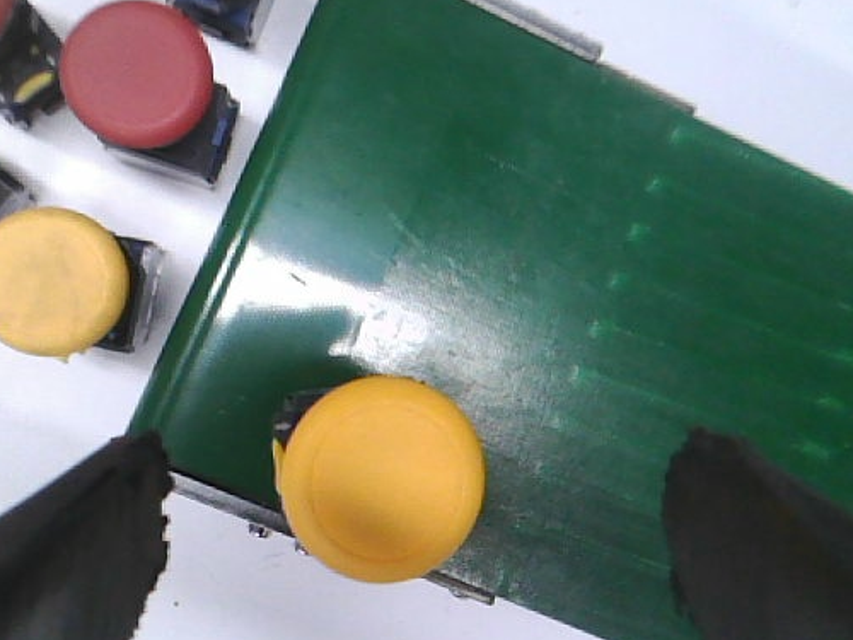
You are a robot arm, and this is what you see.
(1) Would you mind estimating how wide the yellow button is? (in m) Tell me briefly.
Solution: About 0.045 metres.
(2) For this photo, is the green belt or the yellow button closer to the camera? Tell me briefly.
Solution: the yellow button
(3) What is the Euclidean distance between the yellow button near x=379, y=477 and the green belt near x=591, y=355? (in m) Tell me briefly.
Solution: Around 0.090 metres, point to point.
